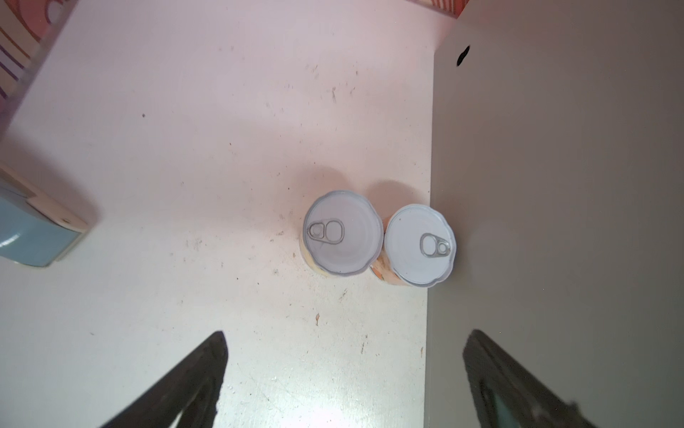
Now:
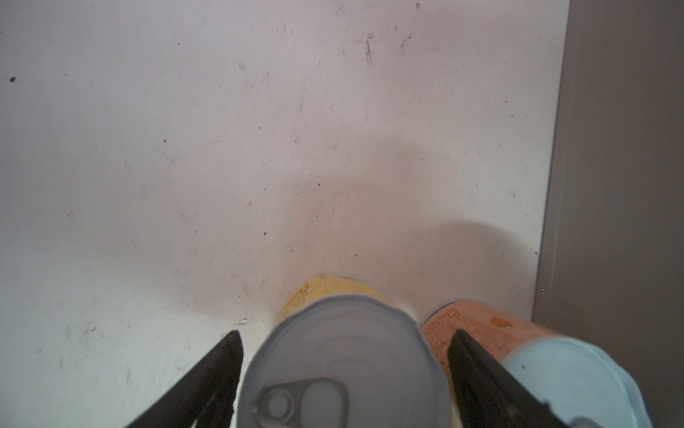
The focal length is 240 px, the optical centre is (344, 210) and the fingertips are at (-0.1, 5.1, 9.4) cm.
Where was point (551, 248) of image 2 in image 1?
[435, 187]
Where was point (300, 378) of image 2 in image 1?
[324, 221]
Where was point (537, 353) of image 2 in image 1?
[406, 212]
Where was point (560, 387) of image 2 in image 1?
[415, 223]
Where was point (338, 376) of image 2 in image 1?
[339, 219]
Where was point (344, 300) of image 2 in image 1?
[337, 193]
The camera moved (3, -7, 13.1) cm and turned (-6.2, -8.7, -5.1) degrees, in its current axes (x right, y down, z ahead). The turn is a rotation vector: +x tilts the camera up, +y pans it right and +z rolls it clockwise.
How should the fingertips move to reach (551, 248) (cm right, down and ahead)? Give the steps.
Same point in image 1: (435, 187)
Lens distortion: small, but non-square pixels can throw off triangulation
Depth ≈ 15.6 cm
Right of the camera ≈ 13.6 cm
Down from the camera ≈ 2.3 cm
From the fingertips = (right, down, depth) − fingertips = (13.6, 2.3, 15.6) − (-0.1, 5.1, 9.4) = (13.7, -2.8, 6.2) cm
Would the fingertips close on that exact spot? no
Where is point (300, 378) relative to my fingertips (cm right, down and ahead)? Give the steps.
Same point in image 1: (324, 221)
Lens distortion: small
Corrected for the turn = (324, 221) rotated by (6.2, 8.7, 5.1) degrees = (361, 195)
Shift in y = 195 − 378 = -183 px
Pixels from centre = 195 − 210 = -15 px
Depth = (focal length × move down − pixels from centre × move ahead) / shift = (240 × (-7) − (-15) × 13.1) / (-183) = (-1680 − (-196.5)) / (-183) = -1483.5 / (-183) = 8.1 cm
Right of the camera ≈ -1.5 cm
Down from the camera ≈ 5.3 cm
From the fingertips = (right, down, depth) − fingertips = (-1.5, 5.3, 8.1) − (-0.1, 5.1, 9.4) = (-1.4, 0.2, -1.3) cm
Would the fingertips close on that exact spot? yes
